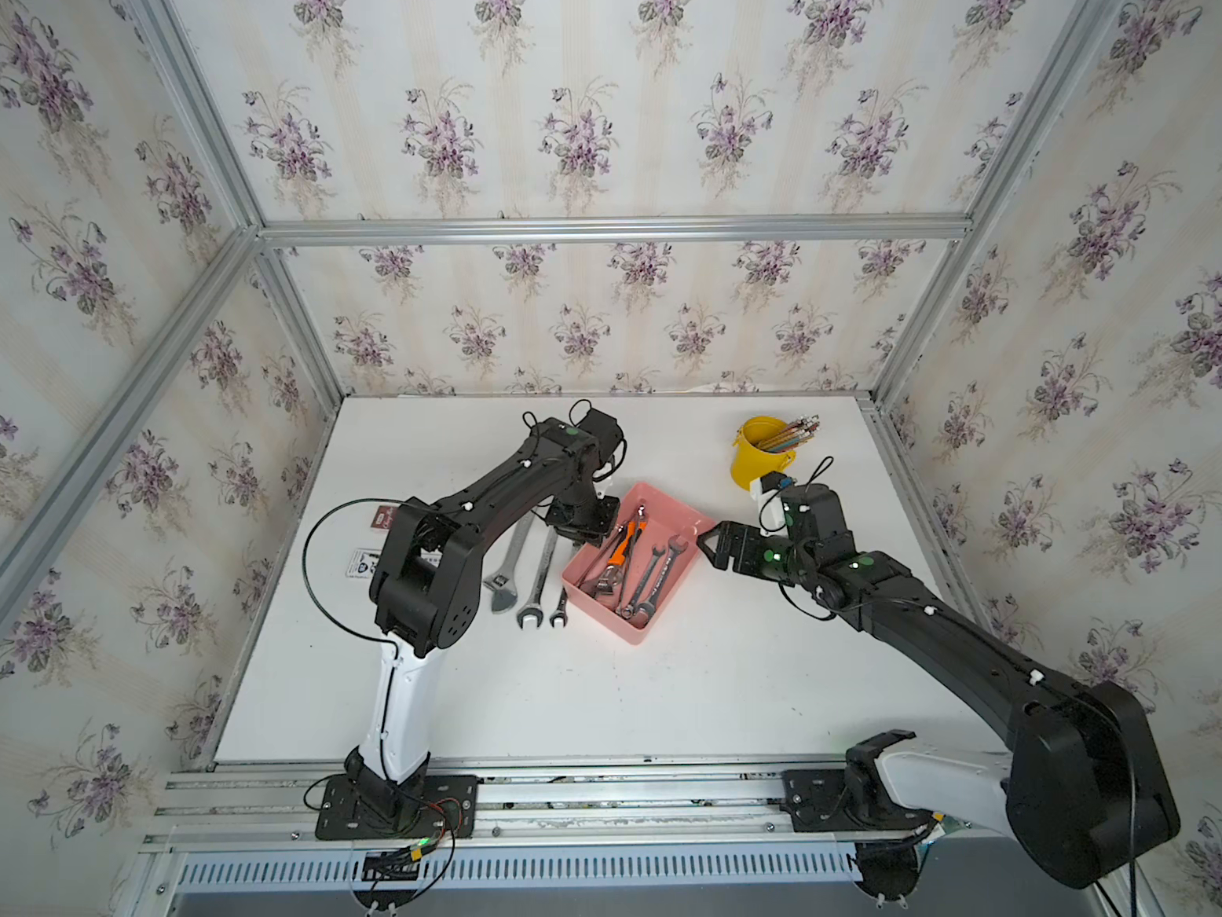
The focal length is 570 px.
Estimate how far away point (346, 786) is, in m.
0.658
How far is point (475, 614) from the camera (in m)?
0.578
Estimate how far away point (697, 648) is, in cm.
88.4
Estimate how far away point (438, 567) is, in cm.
53.2
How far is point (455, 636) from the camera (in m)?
0.556
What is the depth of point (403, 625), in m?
0.563
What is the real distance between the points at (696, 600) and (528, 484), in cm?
44.8
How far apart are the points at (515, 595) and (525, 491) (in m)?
0.368
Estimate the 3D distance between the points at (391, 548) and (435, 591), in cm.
6.2
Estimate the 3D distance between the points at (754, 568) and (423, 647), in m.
0.436
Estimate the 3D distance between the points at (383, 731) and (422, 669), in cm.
10.7
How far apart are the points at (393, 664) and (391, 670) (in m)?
0.006
